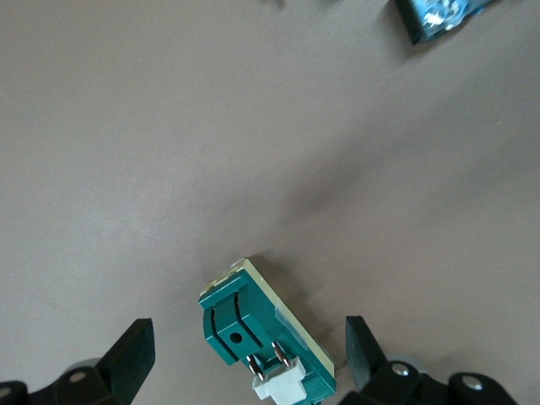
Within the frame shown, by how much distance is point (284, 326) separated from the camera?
0.237 meters

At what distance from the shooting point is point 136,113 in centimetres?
23.0

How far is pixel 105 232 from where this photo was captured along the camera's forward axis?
10.24 inches

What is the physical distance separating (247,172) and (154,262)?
4.26 inches

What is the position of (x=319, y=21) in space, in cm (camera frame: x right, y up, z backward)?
(2.9, 11.2, -20.0)

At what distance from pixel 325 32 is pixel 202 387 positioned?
305 mm

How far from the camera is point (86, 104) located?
23.2 centimetres

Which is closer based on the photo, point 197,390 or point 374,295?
point 374,295

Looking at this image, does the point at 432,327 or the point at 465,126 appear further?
the point at 432,327

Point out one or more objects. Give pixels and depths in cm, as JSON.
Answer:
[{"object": "switch", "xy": [245, 325], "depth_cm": 21.9}]

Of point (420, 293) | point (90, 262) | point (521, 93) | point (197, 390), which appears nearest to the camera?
point (521, 93)

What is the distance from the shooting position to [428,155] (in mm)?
215

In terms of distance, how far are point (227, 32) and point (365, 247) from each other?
6.87 inches

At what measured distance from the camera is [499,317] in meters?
0.242

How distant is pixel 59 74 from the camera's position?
0.749 ft

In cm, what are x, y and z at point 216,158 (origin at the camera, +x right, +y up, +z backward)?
(-4.0, 3.2, -23.2)

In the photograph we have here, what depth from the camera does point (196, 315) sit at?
0.272m

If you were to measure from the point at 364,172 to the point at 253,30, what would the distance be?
117 millimetres
